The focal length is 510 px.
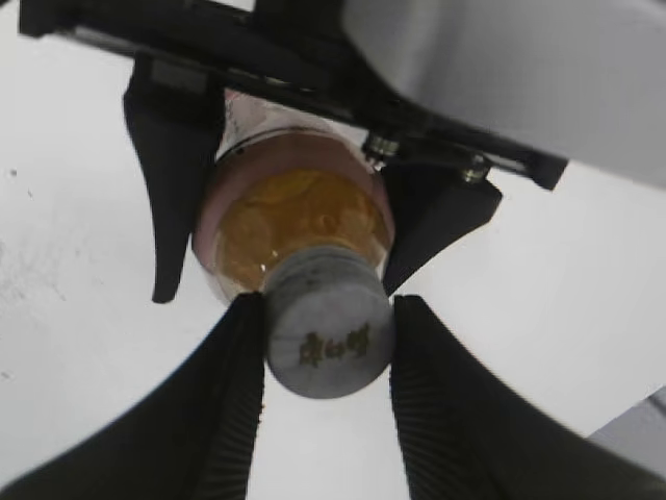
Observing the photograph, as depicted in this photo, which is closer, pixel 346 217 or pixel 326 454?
pixel 346 217

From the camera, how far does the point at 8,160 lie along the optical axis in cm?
27.2

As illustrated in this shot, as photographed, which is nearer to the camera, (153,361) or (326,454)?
(153,361)

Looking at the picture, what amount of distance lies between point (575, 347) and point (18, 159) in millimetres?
410

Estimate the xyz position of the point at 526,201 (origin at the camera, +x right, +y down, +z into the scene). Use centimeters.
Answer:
(13.1, -2.0, 35.2)

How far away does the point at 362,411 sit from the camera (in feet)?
1.286

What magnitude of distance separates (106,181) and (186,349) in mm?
121

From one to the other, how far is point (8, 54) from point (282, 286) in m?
0.240

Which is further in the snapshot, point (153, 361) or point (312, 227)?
point (153, 361)

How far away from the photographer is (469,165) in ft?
0.442

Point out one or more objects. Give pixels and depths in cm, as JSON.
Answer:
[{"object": "cap", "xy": [325, 338], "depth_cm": 9.6}]

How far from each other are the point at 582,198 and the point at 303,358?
32.3 centimetres

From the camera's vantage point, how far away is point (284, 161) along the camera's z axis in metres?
0.126

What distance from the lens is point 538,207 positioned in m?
0.356

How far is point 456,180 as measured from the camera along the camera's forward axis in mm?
136

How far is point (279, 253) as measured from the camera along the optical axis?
0.373ft

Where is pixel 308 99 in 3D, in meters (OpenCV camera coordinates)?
(-0.006, -0.030, 0.117)

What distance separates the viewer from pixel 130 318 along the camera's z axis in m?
0.321
